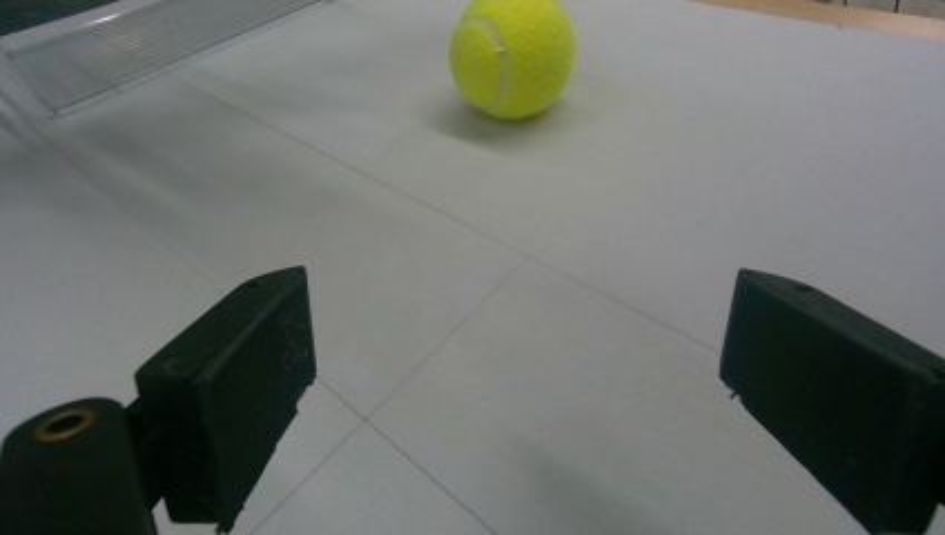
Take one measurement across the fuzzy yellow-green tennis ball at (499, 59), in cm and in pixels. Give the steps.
True size ≈ 6.2 cm
Opposite edges: (451, 59), (571, 59)
Size in the image = 571 - 451 = 120 px
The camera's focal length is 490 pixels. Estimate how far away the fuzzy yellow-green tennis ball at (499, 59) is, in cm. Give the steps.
Depth = focal length * true size / size in the image = 490 * 6.2 / 120 = 25.3 cm
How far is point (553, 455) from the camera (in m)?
0.15
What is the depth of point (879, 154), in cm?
23.3
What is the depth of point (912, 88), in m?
0.27
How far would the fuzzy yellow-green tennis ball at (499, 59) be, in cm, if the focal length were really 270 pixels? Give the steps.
Depth = focal length * true size / size in the image = 270 * 6.2 / 120 = 13.9 cm
